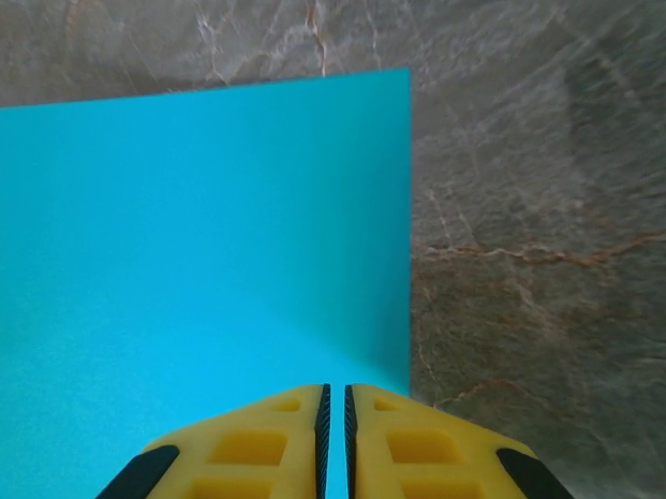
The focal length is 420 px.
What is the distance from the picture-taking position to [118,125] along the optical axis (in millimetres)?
121

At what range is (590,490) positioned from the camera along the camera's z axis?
0.08m

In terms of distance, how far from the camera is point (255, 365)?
0.387ft

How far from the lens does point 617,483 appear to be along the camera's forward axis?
0.253 ft

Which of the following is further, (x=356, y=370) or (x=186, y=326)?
(x=186, y=326)

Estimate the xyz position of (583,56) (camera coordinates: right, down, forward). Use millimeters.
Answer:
(38, -29, 62)

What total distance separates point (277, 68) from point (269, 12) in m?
0.01

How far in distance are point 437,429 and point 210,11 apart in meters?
0.10

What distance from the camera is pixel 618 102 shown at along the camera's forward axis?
0.06 metres

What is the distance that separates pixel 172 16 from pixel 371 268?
84 mm

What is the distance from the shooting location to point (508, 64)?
6.8 centimetres

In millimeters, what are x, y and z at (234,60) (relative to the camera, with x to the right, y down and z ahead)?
(-24, -46, 101)

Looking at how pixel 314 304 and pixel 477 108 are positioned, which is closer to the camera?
pixel 477 108

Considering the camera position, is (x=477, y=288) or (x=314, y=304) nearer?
(x=477, y=288)

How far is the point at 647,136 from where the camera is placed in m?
0.06

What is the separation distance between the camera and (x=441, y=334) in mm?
89

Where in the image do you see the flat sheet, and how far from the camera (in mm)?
(204, 238), 115 mm

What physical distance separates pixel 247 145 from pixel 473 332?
68mm
